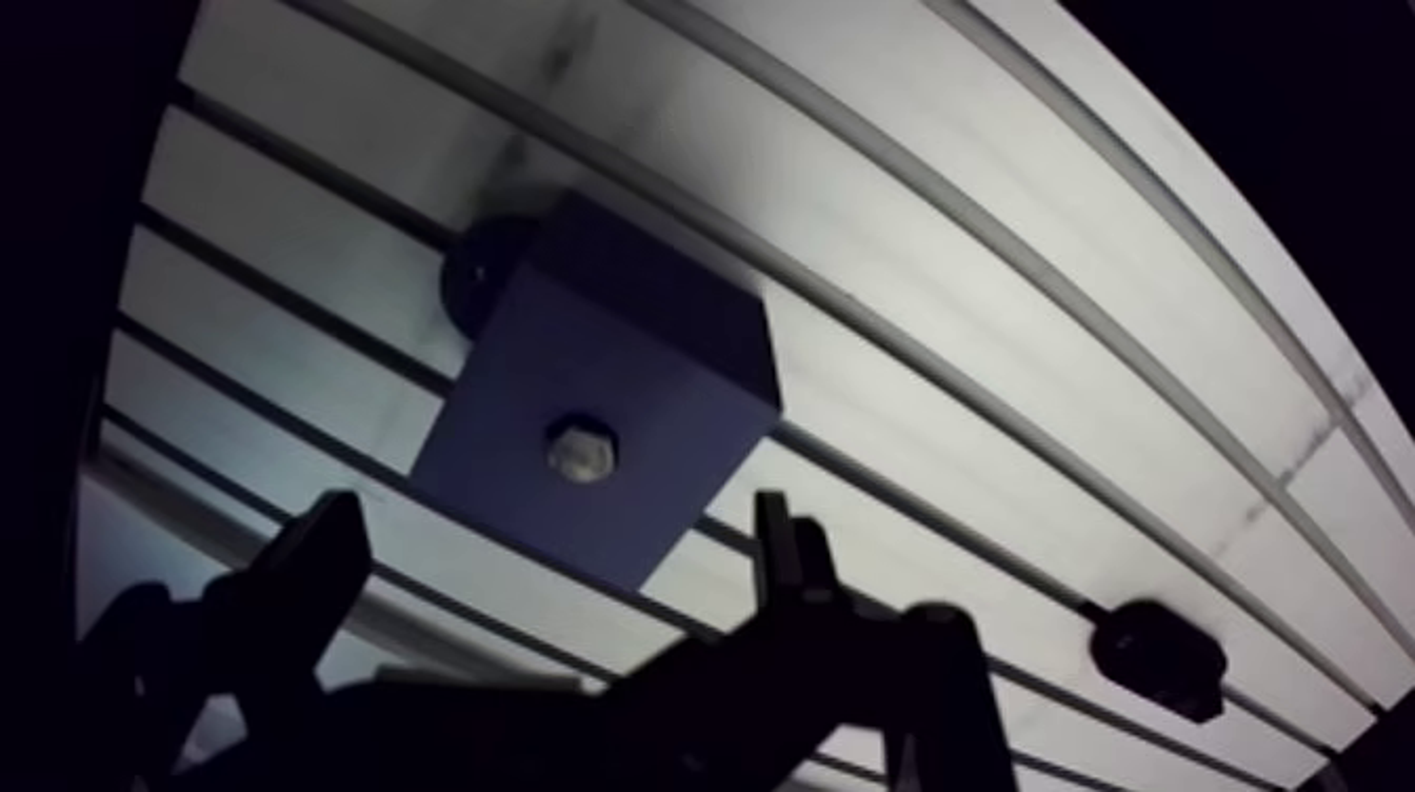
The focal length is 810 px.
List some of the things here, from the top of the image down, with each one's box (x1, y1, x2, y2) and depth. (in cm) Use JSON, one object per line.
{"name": "blue box", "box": [413, 194, 781, 590], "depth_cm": 19.0}
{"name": "metal hex bolt", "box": [545, 415, 619, 484], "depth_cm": 20.5}
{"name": "black oval plastic part", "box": [1091, 600, 1228, 722], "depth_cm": 32.8}

